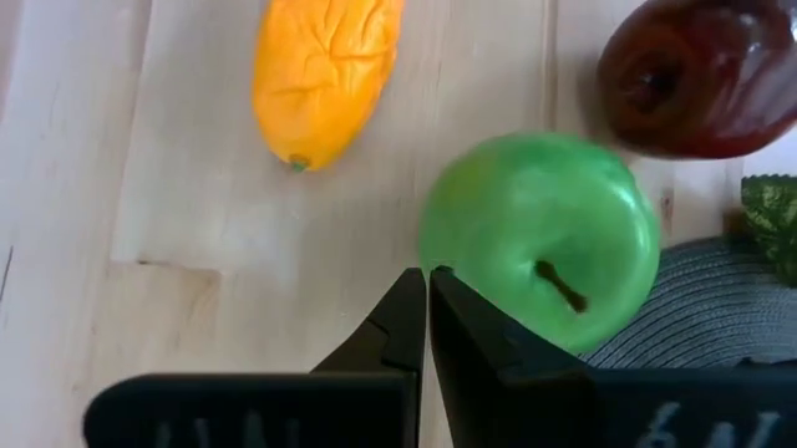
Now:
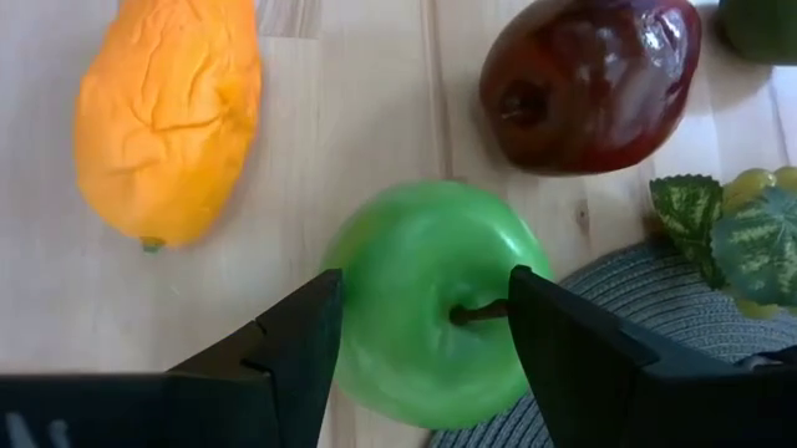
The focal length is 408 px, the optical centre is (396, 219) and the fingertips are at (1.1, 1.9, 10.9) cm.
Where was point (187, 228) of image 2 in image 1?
[327, 153]
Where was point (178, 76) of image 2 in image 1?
[357, 10]
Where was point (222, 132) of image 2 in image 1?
[377, 68]
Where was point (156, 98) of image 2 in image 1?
[336, 27]
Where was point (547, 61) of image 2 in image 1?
[683, 42]
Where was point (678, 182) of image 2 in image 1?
[773, 181]
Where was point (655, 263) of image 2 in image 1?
[730, 257]
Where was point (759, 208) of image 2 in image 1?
out of view
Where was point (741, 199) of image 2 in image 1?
out of view
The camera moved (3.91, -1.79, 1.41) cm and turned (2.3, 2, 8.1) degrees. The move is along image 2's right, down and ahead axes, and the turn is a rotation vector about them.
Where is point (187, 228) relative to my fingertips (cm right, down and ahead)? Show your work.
Match in image 1: (327, 153)
Lens distortion: small
With the camera's turn undone = (327, 153) rotated by (-2.3, -2, -8.1) degrees = (305, 181)
Disparity in x = 305 − 187 = 118 px
Pixels from centre = 305 − 396 = -91 px
Depth = (focal length × move right − pixels from centre × move ahead) / disparity = (408 × 3.91 − (-91) × 1.41) / 118 = (1595.28 − (-128.31)) / 118 = 1723.59 / 118 = 14.6 cm
Right of the camera = (x − centre x) × depth / focal length = (187 − 396) × 14.6 / 408 = -7.5 cm
Down from the camera = (y − centre y) × depth / focal length = (228 − 219) × 14.6 / 408 = 0.3 cm
From the fingertips = (right, down, depth) − fingertips = (-7.5, 0.3, 14.6) − (1.1, 1.9, 10.9) = (-8.6, -1.6, 3.7) cm
Is that point where the fingertips would close? no
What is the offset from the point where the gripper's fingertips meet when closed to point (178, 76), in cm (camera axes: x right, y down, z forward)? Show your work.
Match in image 1: (357, 10)
Lens distortion: small
With the camera's turn undone = (357, 10) rotated by (-2.3, -2, -8.1) degrees = (316, 38)
Disparity in x = 316 − 178 = 138 px
Pixels from centre = 316 − 396 = -80 px
Depth = (focal length × move right − pixels from centre × move ahead) / disparity = (408 × 3.91 − (-80) × 1.41) / 138 = (1595.28 − (-112.8)) / 138 = 1708.08 / 138 = 12.4 cm
Right of the camera = (x − centre x) × depth / focal length = (178 − 396) × 12.4 / 408 = -6.6 cm
Down from the camera = (y − centre y) × depth / focal length = (76 − 219) × 12.4 / 408 = -4.3 cm
From the fingertips = (right, down, depth) − fingertips = (-6.6, -4.3, 12.4) − (1.1, 1.9, 10.9) = (-7.7, -6.2, 1.5) cm
Is that point where the fingertips would close? no
